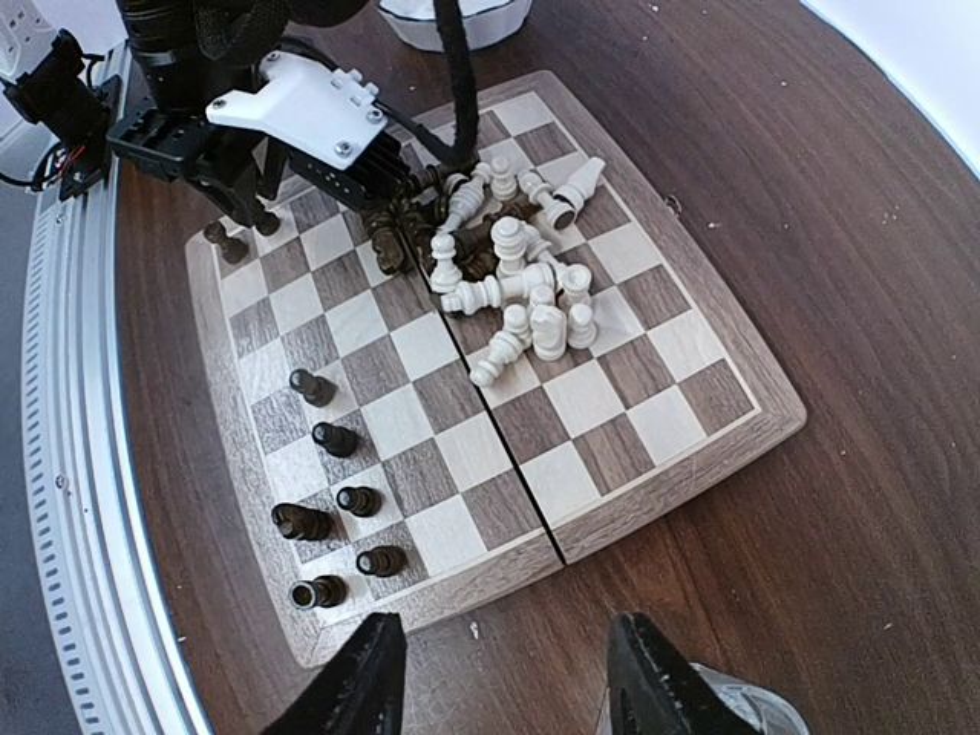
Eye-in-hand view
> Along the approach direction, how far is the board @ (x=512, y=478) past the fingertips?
0.134 meters or so.
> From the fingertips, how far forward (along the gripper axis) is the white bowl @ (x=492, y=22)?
Estimated 0.367 meters.
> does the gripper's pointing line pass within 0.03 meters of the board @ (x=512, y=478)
nope
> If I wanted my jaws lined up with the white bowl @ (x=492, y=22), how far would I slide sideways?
About 0.007 meters to the left.
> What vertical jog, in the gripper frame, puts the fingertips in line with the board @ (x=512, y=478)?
Move the gripper 0.057 meters down.
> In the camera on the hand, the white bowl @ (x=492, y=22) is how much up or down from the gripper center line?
0.194 meters up in the tool frame.
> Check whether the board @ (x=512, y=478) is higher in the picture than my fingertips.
Yep.
